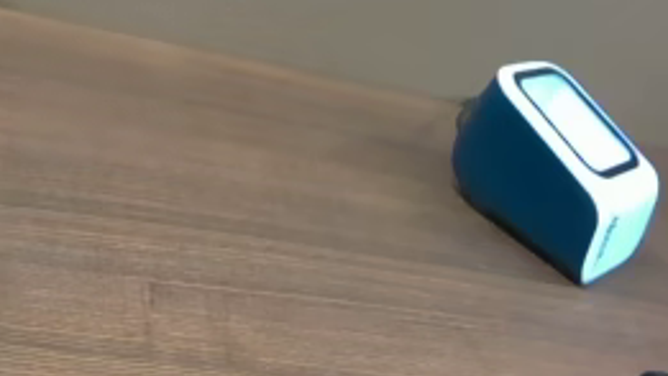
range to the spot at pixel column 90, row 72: 53.5 centimeters.
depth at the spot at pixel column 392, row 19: 65.8 centimeters.
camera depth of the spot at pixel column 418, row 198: 55.3 centimeters.
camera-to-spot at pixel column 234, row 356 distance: 36.5 centimeters.
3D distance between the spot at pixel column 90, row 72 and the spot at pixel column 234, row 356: 25.5 centimeters.
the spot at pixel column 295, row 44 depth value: 65.0 centimeters.
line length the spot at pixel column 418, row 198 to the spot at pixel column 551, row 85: 11.1 centimeters.
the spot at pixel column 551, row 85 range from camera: 55.9 centimeters.
